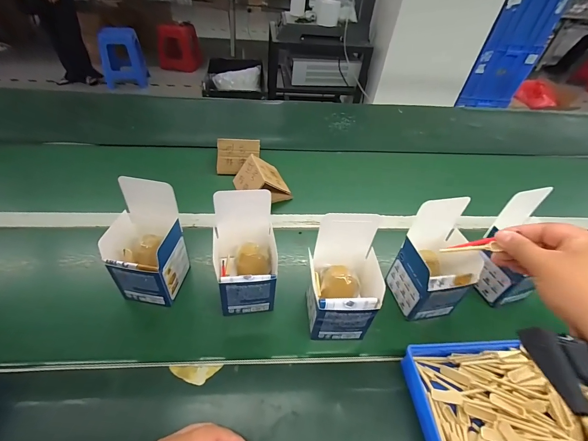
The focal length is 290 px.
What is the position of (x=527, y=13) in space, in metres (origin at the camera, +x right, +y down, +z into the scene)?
(1.422, -1.271, 1.813)

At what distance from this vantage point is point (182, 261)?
0.47 meters

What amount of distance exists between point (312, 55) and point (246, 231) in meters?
1.97

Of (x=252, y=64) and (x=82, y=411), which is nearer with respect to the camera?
(x=82, y=411)

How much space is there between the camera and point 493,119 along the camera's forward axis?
44.27 inches

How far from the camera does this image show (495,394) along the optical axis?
38.7cm

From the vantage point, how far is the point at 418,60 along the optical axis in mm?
1978

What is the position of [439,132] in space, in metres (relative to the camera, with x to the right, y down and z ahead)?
(0.520, -0.319, 1.067)

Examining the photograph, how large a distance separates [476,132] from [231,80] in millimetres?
2010

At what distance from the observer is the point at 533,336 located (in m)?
0.29

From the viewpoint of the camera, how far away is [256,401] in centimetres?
38.1

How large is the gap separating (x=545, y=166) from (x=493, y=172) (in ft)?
0.54

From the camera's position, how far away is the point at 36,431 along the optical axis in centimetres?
32.7

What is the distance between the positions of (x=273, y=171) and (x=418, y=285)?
0.39 m

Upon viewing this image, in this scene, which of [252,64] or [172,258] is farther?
[252,64]

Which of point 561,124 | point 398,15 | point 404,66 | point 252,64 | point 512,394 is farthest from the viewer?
point 252,64

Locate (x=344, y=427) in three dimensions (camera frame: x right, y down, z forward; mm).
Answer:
(60, 254, 373)

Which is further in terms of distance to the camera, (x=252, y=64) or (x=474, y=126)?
(x=252, y=64)

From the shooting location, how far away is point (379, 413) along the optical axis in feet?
1.26

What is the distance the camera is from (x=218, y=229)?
43.9cm

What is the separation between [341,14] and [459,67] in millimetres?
893

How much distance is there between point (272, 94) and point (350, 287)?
207.9cm

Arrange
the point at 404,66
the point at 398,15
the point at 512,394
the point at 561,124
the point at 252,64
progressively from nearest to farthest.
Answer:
1. the point at 512,394
2. the point at 561,124
3. the point at 398,15
4. the point at 404,66
5. the point at 252,64
